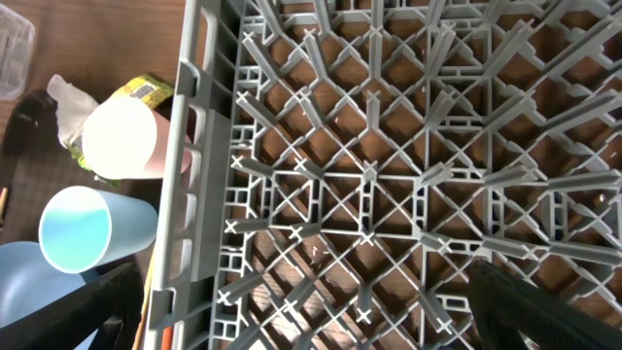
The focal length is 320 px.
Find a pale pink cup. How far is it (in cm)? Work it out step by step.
Position in the image: (126, 127)
Edges: (120, 178), (130, 97)
Size in the image = sqrt((130 - 120)^2 + (178 - 97)^2) = 82 px
Physical size: about 7.4 cm
Distance from the camera = focal length * physical size / size in the image = 320 * 7.4 / 82 = 28.9 cm
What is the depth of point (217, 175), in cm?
31.7
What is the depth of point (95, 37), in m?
0.42
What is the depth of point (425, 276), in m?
0.29
